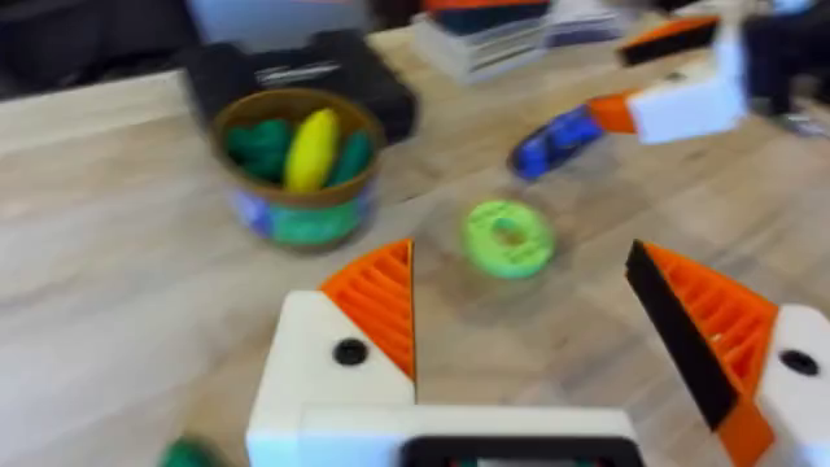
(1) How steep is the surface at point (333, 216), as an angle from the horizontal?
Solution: ~87°
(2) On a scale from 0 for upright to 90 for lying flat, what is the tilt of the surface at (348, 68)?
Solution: ~88°
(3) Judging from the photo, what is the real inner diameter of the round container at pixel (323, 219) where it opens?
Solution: ~127 millimeters
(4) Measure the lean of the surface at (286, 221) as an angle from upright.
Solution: ~4°
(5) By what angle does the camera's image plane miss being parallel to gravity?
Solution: ~50°
